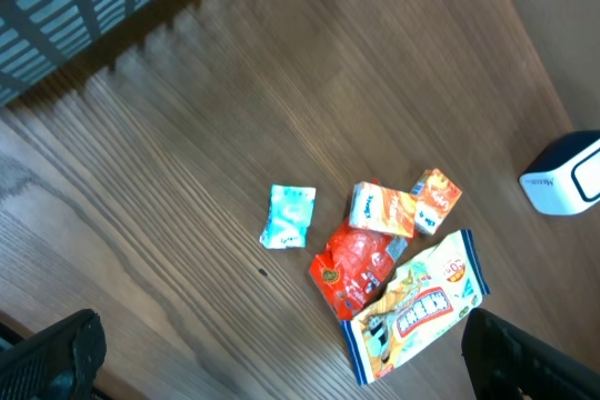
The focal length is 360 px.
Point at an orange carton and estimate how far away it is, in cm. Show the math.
Location: (437, 193)
Endpoints: (412, 189), (447, 213)
Size in the image = √((447 − 412)² + (213 − 189)²) = 42 px
Physical size ≈ 5.5 cm
Distance from the camera = focal length × physical size ÷ size in the image = 360 × 5.5 ÷ 42 = 47.1 cm
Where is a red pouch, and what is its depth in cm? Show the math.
Location: (351, 267)
Endpoints: (327, 243), (380, 283)
Size in the image = √((380 − 327)² + (283 − 243)²) = 66 px
Physical size ≈ 8.4 cm
Distance from the camera = focal length × physical size ÷ size in the image = 360 × 8.4 ÷ 66 = 45.8 cm
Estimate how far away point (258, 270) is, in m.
0.430
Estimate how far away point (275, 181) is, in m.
0.424
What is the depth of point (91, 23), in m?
0.274
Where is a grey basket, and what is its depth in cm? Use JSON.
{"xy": [2, 40], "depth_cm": 20.5}
